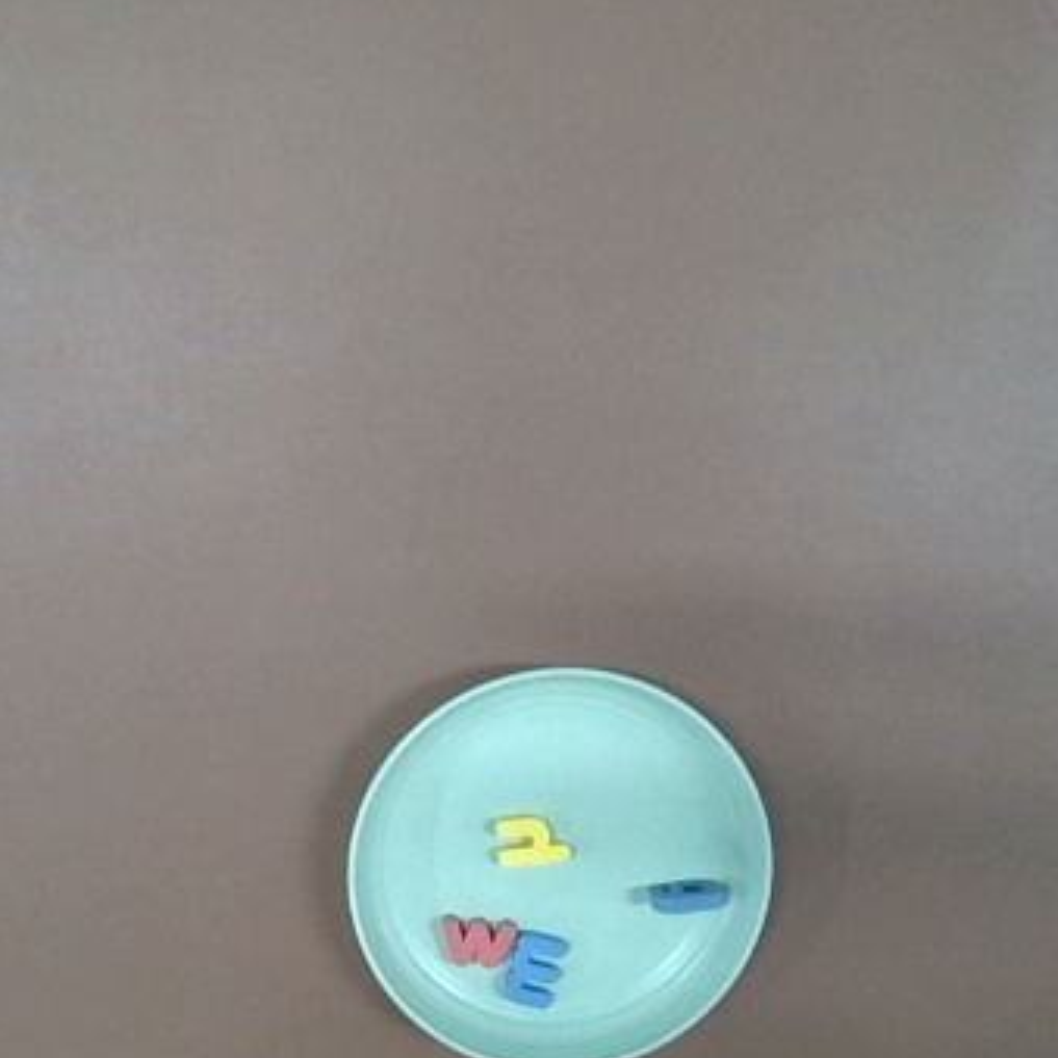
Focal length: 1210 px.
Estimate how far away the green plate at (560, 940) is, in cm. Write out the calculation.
True span: about 19.8 cm
Edge pixels: (351, 870), (772, 870)
Apparent span = 772 - 351 = 421 px
Depth = focal length * true span / apparent span = 1210 * 19.8 / 421 = 56.9 cm
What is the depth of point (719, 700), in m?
0.581
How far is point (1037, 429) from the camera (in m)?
0.560
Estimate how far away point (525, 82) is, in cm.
53.3
